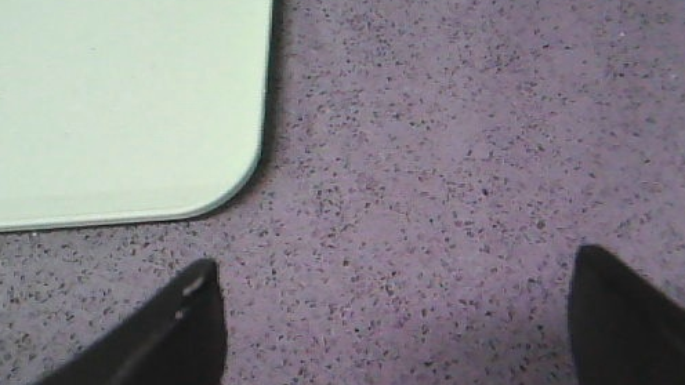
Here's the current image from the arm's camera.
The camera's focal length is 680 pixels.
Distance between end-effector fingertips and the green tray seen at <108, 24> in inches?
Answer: 12.1 in.
